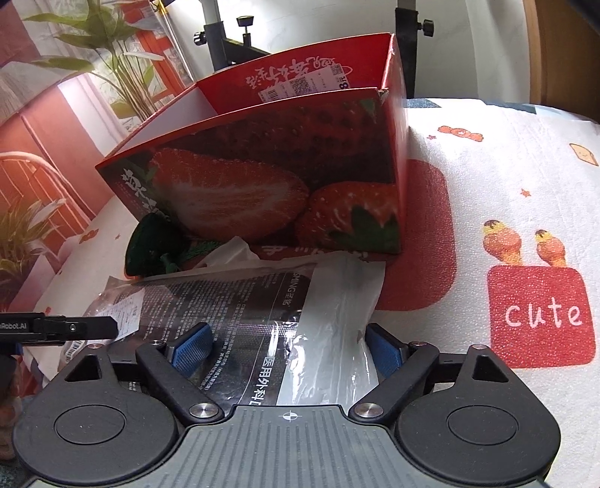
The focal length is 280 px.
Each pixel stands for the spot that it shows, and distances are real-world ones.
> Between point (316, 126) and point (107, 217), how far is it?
~512 mm
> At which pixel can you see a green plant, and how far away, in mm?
(124, 71), 497 mm
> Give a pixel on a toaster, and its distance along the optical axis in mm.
no toaster in view
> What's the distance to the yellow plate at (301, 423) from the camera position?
not found
